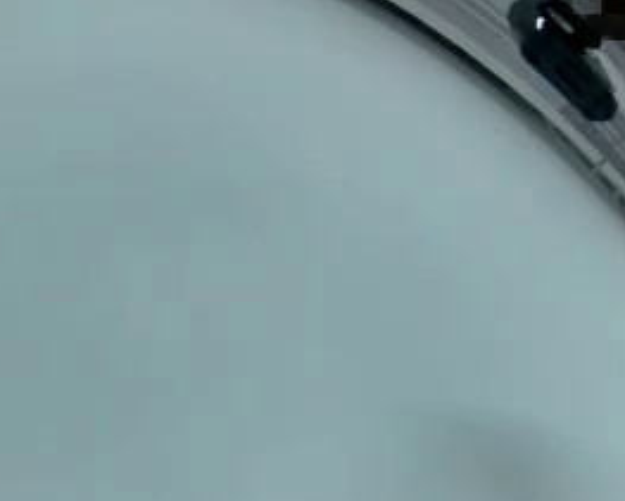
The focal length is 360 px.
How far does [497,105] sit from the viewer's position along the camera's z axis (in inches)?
45.72

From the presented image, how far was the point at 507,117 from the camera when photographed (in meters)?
1.128

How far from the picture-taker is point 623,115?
1.180 metres

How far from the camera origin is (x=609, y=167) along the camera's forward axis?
1.282 meters

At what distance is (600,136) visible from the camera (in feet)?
4.395

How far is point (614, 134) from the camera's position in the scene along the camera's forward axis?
1304mm
